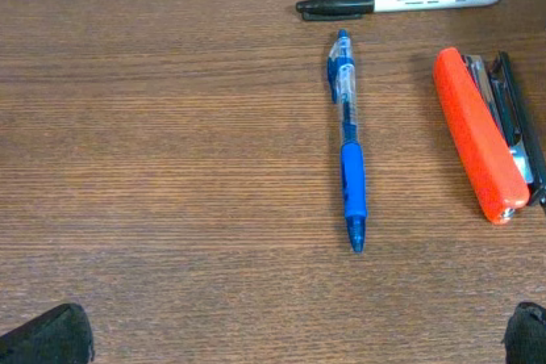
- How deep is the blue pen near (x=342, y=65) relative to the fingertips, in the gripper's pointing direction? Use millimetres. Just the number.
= 184
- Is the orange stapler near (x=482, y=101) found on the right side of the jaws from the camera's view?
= Yep.
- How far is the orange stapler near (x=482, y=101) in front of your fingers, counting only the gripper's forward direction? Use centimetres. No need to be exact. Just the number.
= 15
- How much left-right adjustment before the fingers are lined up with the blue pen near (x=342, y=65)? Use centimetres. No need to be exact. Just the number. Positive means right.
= +2
